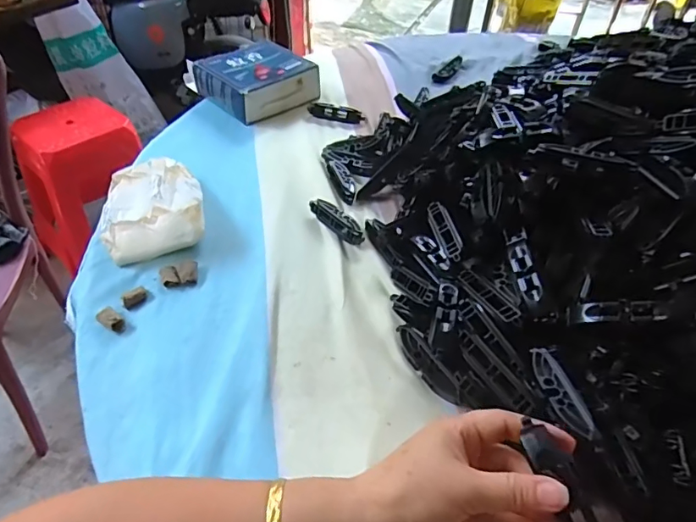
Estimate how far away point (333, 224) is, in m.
0.527
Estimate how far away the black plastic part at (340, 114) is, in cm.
71.7
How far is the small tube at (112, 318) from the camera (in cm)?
45.3
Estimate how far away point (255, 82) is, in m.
0.732
